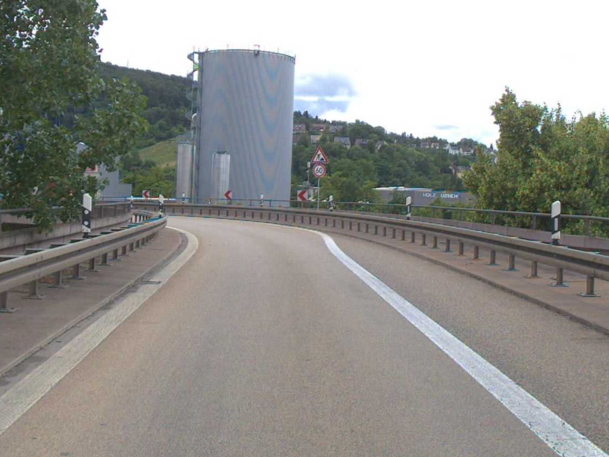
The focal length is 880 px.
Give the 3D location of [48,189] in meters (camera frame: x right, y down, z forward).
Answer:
(-4.10, -0.60, 14.08)

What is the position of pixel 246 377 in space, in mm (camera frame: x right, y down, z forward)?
(-494, 1190, 7472)

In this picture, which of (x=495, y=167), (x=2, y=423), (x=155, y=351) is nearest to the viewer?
(x=2, y=423)

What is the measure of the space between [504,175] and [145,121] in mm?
18786

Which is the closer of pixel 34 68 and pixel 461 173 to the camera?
pixel 34 68

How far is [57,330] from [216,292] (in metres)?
4.50

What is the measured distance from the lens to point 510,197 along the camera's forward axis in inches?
1153

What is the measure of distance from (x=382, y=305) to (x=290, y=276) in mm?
4275

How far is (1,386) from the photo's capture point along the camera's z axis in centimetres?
686

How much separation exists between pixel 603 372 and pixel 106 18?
10318mm

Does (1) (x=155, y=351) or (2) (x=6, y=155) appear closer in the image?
(1) (x=155, y=351)

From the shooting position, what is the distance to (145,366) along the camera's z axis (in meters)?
7.77

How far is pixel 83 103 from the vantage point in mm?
16060

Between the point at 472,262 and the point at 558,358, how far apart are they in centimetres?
1051

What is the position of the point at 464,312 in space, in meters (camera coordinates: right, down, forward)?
(2.10, 1.05, 11.67)

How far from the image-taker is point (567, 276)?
52.0 ft

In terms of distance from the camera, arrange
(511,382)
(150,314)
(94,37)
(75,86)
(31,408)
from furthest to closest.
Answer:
(94,37), (75,86), (150,314), (511,382), (31,408)

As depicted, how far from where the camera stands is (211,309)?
11686 mm

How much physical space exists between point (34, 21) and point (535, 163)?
1746 cm

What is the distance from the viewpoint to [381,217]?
3435cm

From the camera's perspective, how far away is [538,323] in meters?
10.7

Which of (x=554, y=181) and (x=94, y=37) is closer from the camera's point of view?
(x=94, y=37)

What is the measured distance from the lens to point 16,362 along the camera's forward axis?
25.0ft
